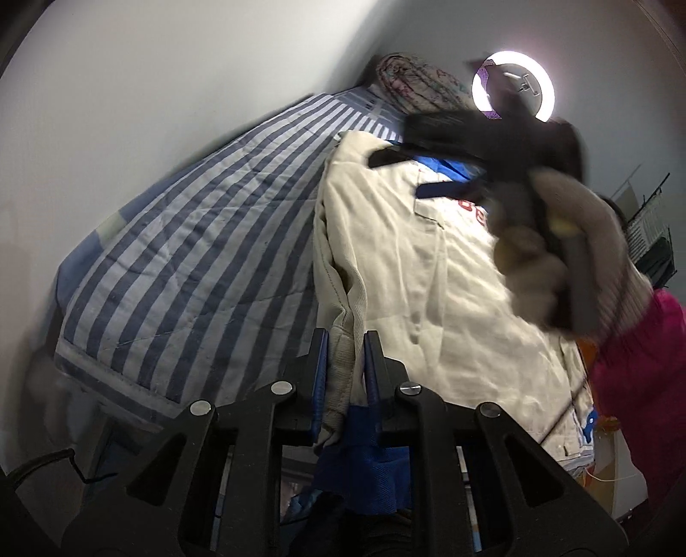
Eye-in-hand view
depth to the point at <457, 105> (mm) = 1012
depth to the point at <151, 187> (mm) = 222
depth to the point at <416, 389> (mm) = 75
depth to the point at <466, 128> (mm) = 107
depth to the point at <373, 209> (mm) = 291
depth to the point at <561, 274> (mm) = 110
